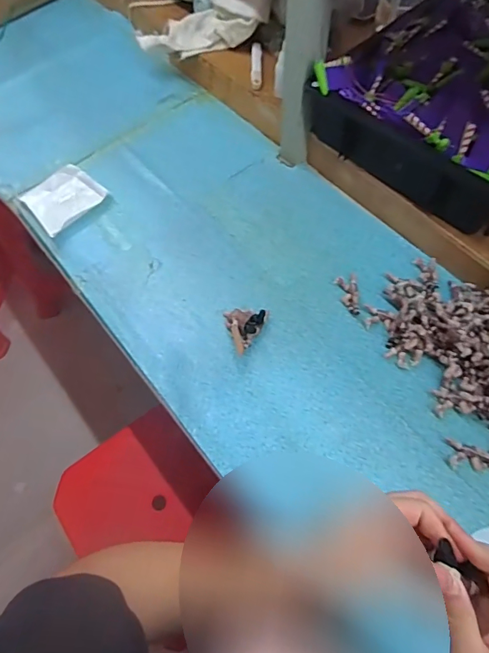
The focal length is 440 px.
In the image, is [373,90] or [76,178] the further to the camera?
[76,178]

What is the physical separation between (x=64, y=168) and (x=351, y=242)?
1.607 feet

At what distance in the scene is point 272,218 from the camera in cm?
68.1

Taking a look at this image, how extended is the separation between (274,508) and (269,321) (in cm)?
23.5

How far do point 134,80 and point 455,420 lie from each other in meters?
0.833

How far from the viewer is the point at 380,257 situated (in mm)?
638

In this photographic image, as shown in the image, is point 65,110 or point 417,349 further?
point 65,110

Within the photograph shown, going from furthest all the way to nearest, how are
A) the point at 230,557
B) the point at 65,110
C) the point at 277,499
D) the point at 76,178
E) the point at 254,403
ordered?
1. the point at 65,110
2. the point at 76,178
3. the point at 254,403
4. the point at 277,499
5. the point at 230,557

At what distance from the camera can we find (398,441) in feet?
1.736

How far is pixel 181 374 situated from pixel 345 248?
298mm

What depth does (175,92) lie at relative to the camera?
840mm

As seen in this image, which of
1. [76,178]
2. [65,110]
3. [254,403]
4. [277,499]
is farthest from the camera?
[65,110]

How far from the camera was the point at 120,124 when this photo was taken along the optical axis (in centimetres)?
82.5

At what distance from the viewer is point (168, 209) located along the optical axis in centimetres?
69.9

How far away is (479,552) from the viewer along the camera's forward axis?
1.046 feet

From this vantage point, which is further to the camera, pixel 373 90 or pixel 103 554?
pixel 373 90

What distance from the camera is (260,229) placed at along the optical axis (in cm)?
67.2

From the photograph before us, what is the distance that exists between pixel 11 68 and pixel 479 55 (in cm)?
86.3

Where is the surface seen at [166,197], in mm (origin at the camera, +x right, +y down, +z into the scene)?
(-125, -208, 712)

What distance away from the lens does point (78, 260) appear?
0.662 metres

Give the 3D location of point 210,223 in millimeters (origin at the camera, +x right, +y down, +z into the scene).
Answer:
(-53, -158, 683)

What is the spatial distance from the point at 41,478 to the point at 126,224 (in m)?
0.839

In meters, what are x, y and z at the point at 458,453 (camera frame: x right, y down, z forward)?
(0.248, 0.147, 0.513)
